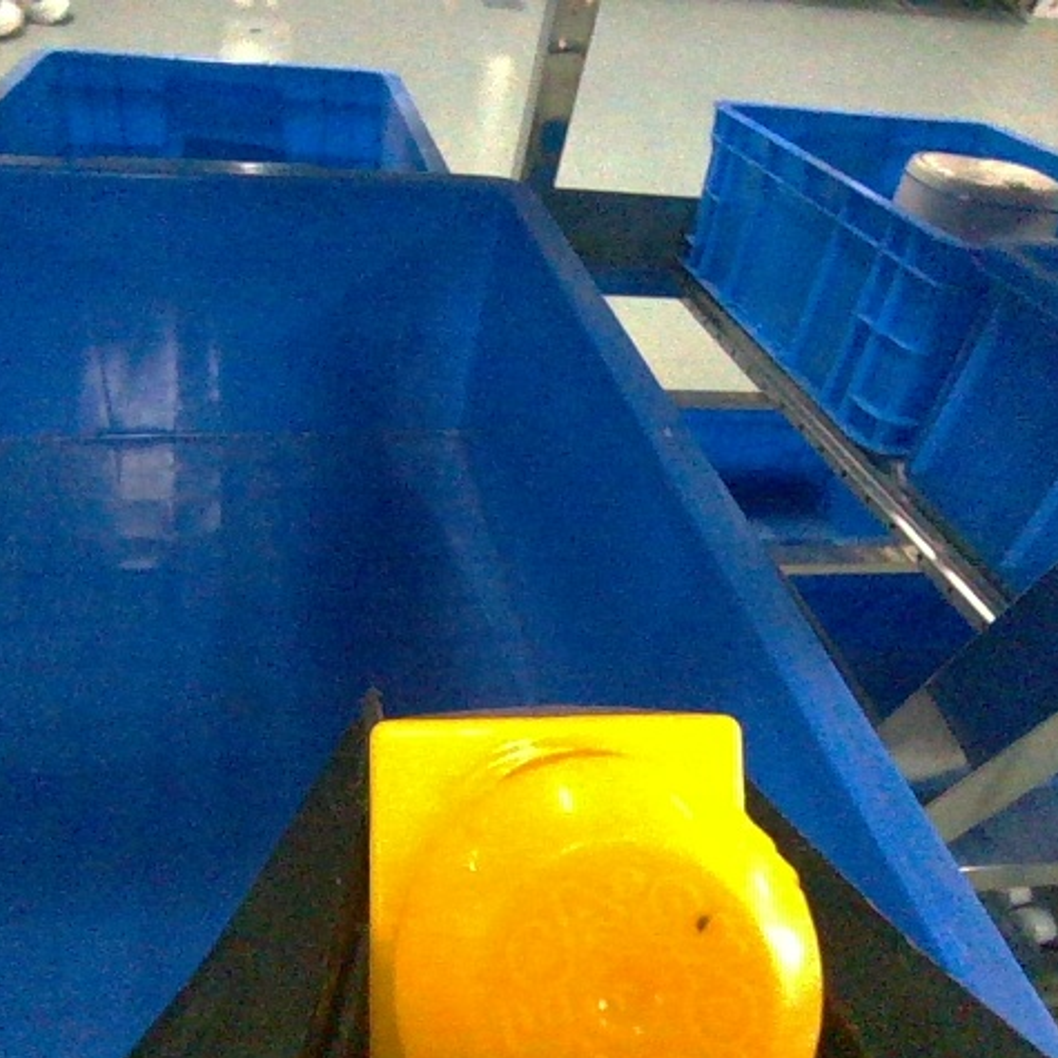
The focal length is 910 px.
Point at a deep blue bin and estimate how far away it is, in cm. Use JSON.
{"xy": [92, 500], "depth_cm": 53.3}
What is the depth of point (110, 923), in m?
0.352
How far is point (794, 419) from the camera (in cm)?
77.0
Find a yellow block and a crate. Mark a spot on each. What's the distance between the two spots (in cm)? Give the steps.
Yellow block: at (582, 903), depth ≈ 6.0 cm
Crate: at (67, 105), depth ≈ 78.5 cm
Gap across the image ≈ 53.9 cm
Depth gap = 78.5 - 6.0 = 72.5 cm
Total distance = √(gap across the image² + depth gap²) = √(53.9² + 72.5²) = 90.3 cm
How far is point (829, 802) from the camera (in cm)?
22.9
